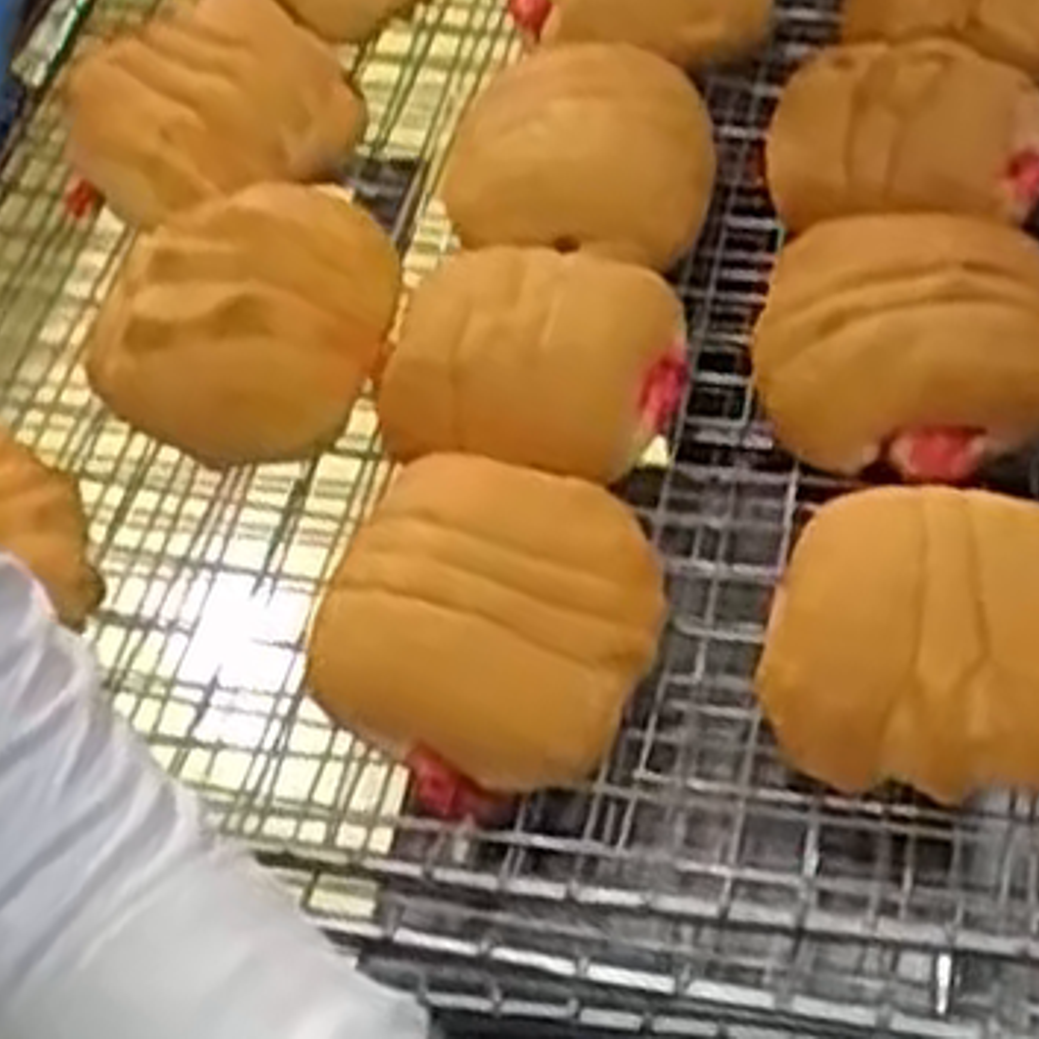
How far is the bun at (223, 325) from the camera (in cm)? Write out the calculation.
Edge pixels: (90, 325), (392, 325)
Physical span ~ 9.8 cm
Span in the image = 392 - 90 = 302 px
Focal length ~ 1940 px
Depth = focal length * physical span / span in the image = 1940 * 9.8 / 302 = 63.0 cm
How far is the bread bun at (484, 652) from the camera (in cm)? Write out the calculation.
Edge pixels: (581, 479), (424, 795)
Physical span ~ 9.8 cm
Span in the image = sqrt((581 - 424)**2 + (795 - 479)**2) = 353 px
Depth = focal length * physical span / span in the image = 1940 * 9.8 / 353 = 53.9 cm
